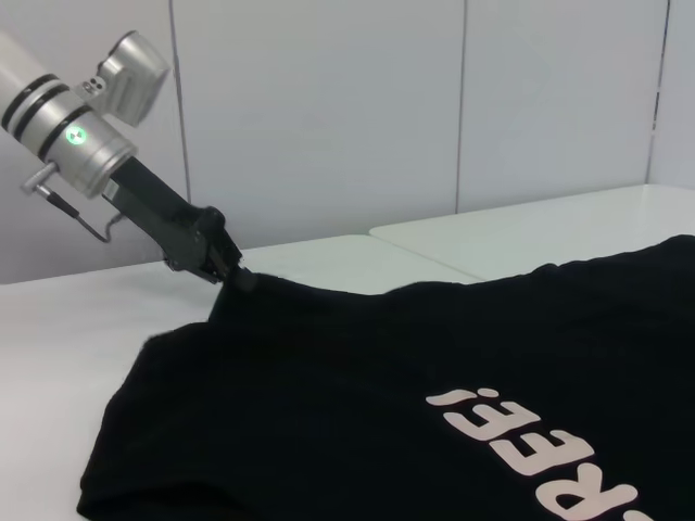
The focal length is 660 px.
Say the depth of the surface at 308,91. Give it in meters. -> 0.864m
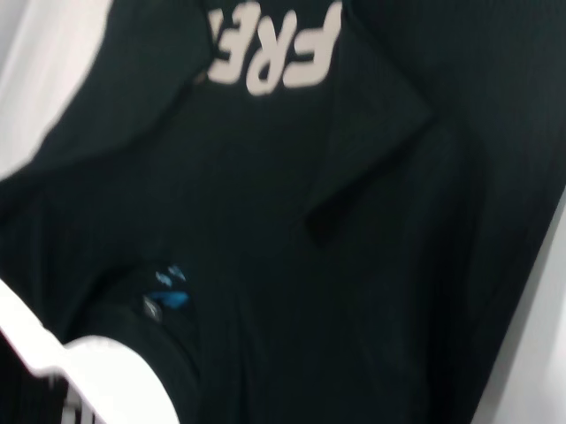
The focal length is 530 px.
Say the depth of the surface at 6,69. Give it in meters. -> 0.733m
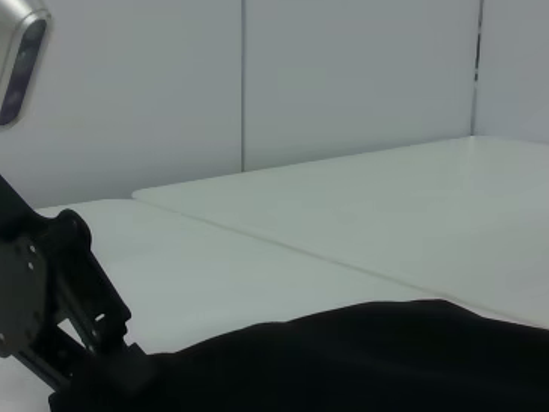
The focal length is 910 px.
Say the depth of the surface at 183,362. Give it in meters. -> 0.480m
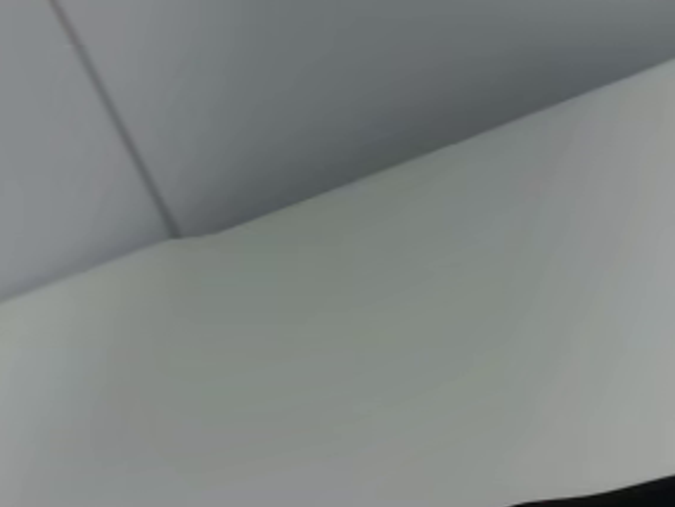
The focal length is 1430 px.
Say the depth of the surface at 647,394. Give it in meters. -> 0.544m
